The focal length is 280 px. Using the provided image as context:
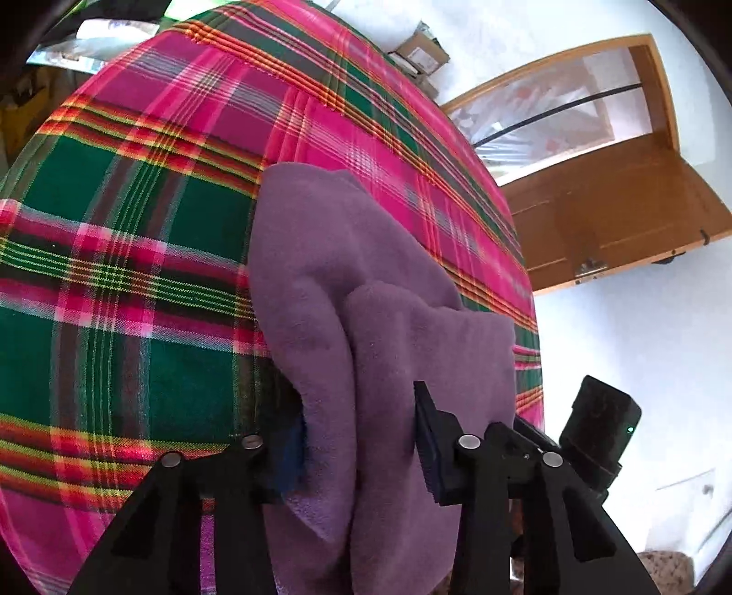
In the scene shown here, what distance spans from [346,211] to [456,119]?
184.9cm

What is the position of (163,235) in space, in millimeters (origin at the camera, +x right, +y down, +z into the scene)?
(-84, -33, 92)

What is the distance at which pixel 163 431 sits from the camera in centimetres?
7.8

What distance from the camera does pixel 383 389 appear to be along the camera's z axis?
105mm

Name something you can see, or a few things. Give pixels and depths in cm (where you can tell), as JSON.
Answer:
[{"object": "wooden door", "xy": [618, 206]}, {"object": "purple fleece garment", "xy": [348, 256], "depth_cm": 12.1}]

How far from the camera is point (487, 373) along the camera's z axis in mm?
172

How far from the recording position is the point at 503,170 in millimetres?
1693

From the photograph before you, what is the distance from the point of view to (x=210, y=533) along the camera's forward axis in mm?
73

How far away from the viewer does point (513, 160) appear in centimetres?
159.0

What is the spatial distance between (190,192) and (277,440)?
0.111 m

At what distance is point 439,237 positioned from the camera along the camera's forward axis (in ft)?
0.883

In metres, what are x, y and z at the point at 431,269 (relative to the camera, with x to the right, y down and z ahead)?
(0.040, -0.027, 0.166)

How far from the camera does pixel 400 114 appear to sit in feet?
0.975

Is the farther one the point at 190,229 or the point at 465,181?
the point at 465,181

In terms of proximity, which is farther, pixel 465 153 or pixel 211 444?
pixel 465 153

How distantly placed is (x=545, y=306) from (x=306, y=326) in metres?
1.675

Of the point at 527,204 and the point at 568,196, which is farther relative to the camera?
the point at 527,204

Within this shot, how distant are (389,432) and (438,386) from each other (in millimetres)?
45
